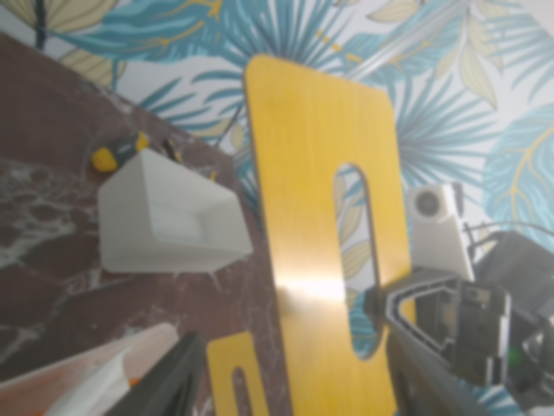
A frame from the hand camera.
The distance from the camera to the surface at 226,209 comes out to 0.49 m.
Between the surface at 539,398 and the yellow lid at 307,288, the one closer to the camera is the yellow lid at 307,288.
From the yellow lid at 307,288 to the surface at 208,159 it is 0.62 m.
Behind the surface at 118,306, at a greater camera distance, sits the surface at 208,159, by 0.37 m.
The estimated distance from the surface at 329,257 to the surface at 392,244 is 0.06 m.
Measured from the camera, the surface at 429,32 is 0.67 m away.
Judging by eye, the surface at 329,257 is 0.12 m from the camera.
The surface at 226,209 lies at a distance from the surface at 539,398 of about 0.49 m.
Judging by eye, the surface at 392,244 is 0.16 m from the camera.
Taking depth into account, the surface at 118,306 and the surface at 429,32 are 0.97 m apart.
